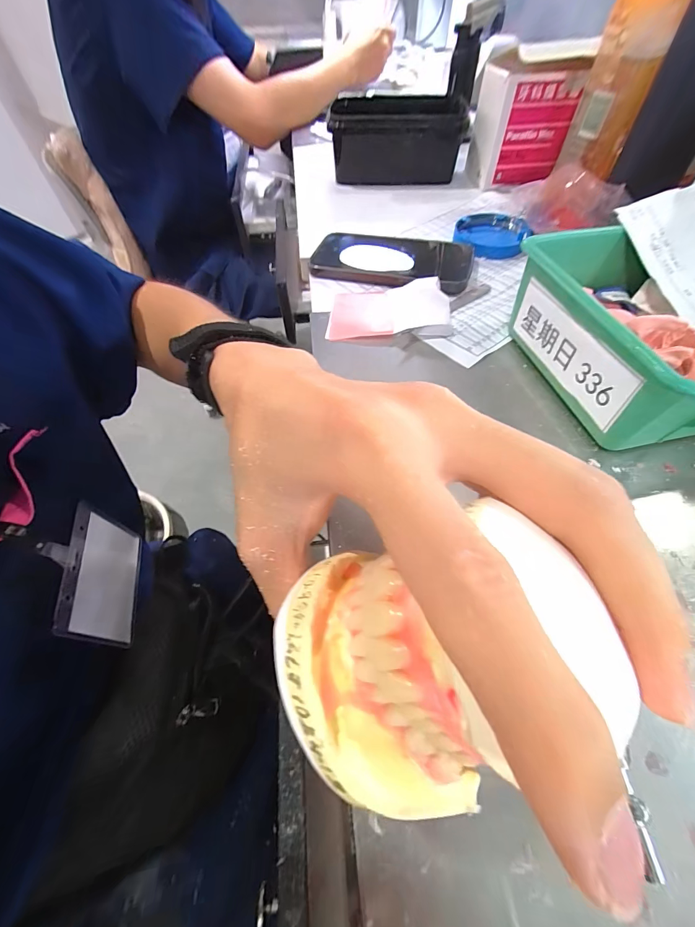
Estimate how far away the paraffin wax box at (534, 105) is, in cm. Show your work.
Edges: (598, 37), (480, 188)
Actual span ≈ 24.7 cm
Span in pixels = √((598 - 480)² + (188 - 37)²) = 192 px
Focal length ≈ 350 px
Depth = focal length × actual span / span in pixels = 350 × 24.7 / 192 = 45.0 cm
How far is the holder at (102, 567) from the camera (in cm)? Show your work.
Edges: (89, 507), (73, 639)
Actual span ≈ 11.0 cm
Span in pixels = √((89 - 73)² + (639 - 507)²) = 133 px
Depth = focal length × actual span / span in pixels = 350 × 11.0 / 133 = 28.9 cm
